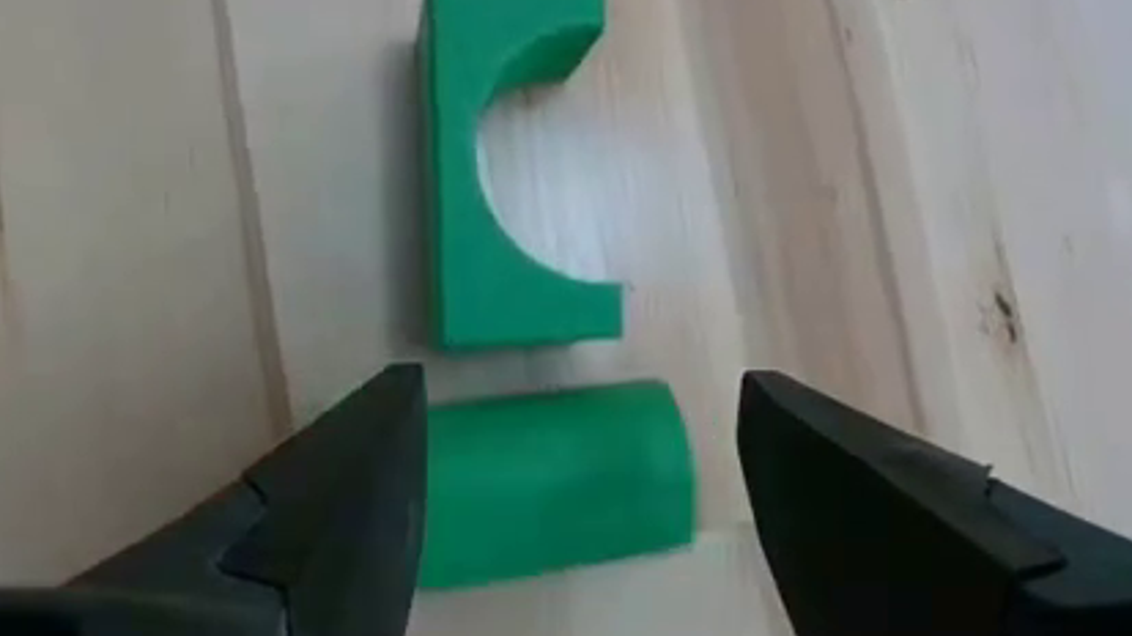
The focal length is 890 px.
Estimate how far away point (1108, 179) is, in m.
0.190
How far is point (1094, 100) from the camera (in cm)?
19.1
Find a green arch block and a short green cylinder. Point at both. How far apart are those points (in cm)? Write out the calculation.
Green arch block: pixel (459, 165), depth ≈ 14.0 cm
Short green cylinder: pixel (549, 478), depth ≈ 13.7 cm
Offset in the image plane ≈ 5.0 cm
Depth offset = 14.0 - 13.7 = 0.3 cm
Straight-line distance = sqrt(offset in the image plane^2 + depth offset^2) = sqrt(5.0^2 + 0.3^2) = 5.0 cm
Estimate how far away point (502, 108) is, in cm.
17.2
